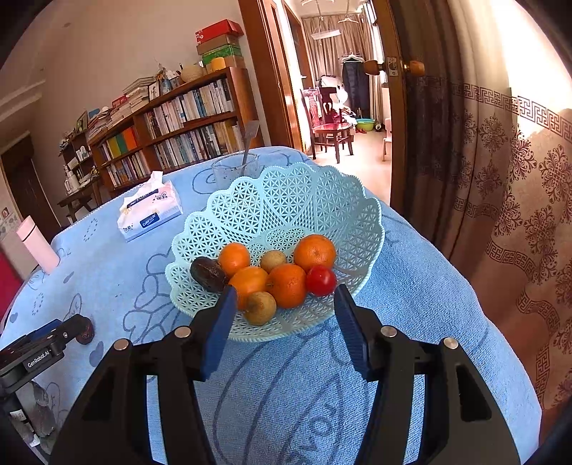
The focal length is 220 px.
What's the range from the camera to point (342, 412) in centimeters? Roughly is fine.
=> approximately 11 cm
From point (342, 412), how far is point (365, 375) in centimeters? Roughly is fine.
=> approximately 9 cm
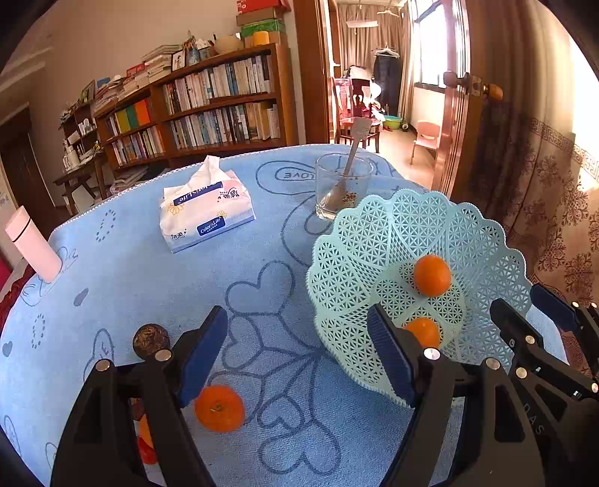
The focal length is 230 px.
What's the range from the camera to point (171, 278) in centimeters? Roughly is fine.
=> approximately 25 cm
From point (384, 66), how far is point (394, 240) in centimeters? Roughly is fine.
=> approximately 461 cm
